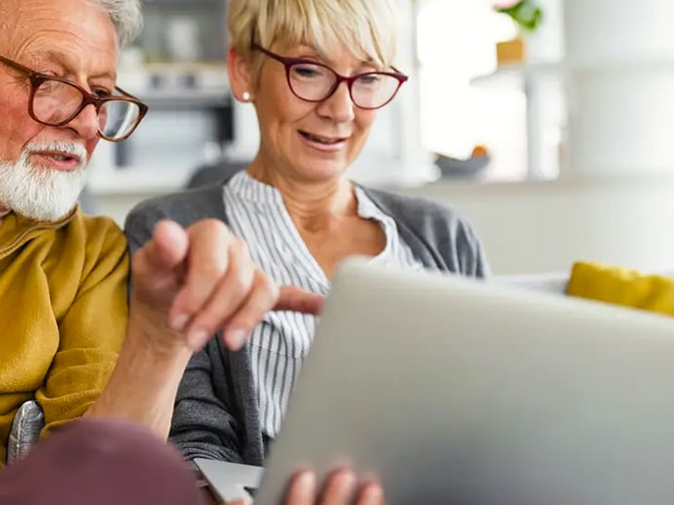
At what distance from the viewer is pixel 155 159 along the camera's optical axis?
6215 millimetres

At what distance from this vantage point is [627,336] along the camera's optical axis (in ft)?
2.82

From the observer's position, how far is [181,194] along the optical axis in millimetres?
1714

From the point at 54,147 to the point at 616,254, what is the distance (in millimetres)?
2115

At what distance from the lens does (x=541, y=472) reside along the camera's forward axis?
933 mm

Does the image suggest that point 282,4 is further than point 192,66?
No

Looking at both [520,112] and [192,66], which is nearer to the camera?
[192,66]

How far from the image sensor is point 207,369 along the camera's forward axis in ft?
5.03

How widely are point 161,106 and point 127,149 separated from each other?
0.33 m

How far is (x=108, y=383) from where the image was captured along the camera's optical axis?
3.76 ft

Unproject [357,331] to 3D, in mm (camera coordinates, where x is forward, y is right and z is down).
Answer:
(829, 16, 61)

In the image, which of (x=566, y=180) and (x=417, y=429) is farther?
(x=566, y=180)

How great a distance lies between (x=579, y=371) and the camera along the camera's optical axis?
2.84 ft

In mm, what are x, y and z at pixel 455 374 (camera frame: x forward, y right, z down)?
(861, 94, 98)

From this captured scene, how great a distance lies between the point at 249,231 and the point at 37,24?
0.44m

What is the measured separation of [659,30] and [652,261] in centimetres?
69

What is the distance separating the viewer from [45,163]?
1472mm

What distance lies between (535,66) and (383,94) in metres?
1.80

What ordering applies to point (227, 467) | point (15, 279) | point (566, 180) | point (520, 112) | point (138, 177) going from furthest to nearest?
point (520, 112) → point (138, 177) → point (566, 180) → point (15, 279) → point (227, 467)

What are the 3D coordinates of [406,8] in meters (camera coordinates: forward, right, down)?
(6.79, 0.44, -1.55)

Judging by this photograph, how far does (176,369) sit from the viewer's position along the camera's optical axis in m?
1.12

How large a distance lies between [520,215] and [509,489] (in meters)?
2.19

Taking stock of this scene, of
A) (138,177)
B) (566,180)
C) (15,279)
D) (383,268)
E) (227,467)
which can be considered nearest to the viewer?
(383,268)
